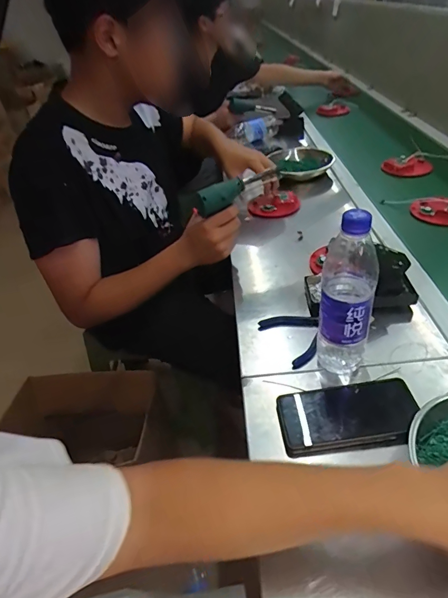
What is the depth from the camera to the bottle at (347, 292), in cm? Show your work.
Edge pixels: (362, 209), (333, 374)
Real size across the line of sight ≈ 20.6 cm
Apparent size = √((362 - 333)² + (374 - 209)²) = 168 px
Focal length ≈ 400 px
Depth = focal length · real size / apparent size = 400 · 20.6 / 168 = 49.0 cm
